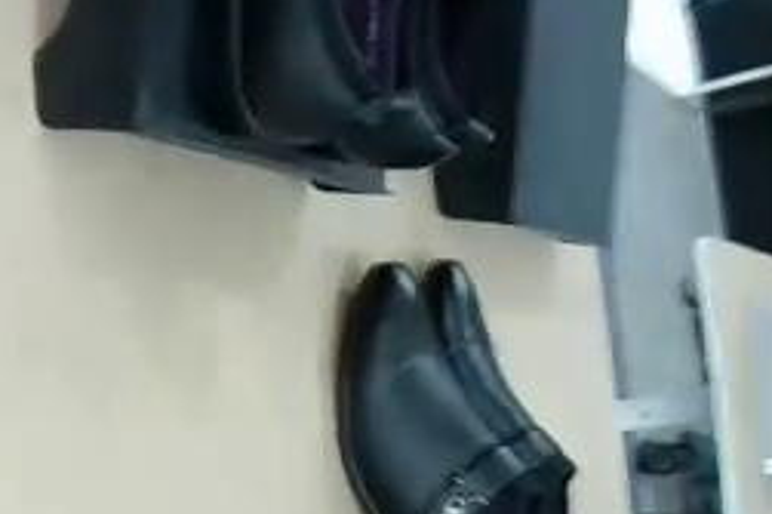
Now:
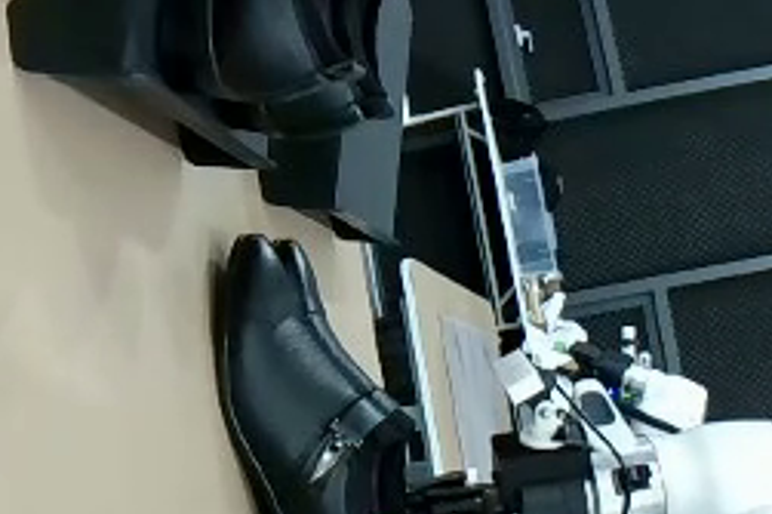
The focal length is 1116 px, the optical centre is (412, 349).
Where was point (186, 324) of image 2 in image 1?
[294, 368]
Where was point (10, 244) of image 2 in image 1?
[22, 317]
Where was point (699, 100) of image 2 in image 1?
out of view
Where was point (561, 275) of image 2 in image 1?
out of view
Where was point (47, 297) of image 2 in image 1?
[75, 366]
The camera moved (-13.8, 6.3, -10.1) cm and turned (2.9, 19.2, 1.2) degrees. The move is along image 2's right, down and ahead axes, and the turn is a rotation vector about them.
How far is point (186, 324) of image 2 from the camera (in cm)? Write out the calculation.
Match in image 1: (294, 368)
Lens distortion: small
Without the rotation = (294, 368) rotated by (-2.9, -19.2, -1.2) degrees = (-114, 437)
Disparity in x = -114 - 186 = -300 px
Pixels from centre = -114 - 412 = -526 px
Depth = (focal length × move right - pixels from centre × move ahead) / disparity = (1116 × (-13.8) - (-526) × (-10.1)) / (-300) = (-15400.8 - 5312.6) / (-300) = -20713.4 / (-300) = 69.0 cm
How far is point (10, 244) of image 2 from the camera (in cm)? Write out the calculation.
Match in image 1: (22, 317)
Lens distortion: too large to triangulate
Estimated depth ≈ 50.0 cm
